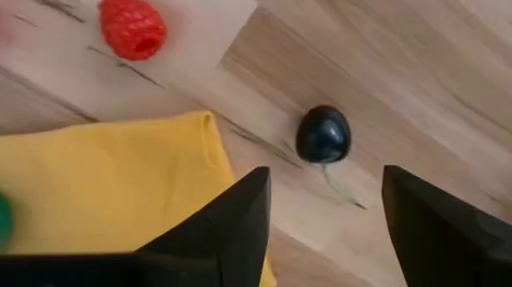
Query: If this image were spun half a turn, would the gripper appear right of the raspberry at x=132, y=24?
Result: no
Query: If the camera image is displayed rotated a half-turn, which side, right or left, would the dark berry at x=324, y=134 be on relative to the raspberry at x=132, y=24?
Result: left
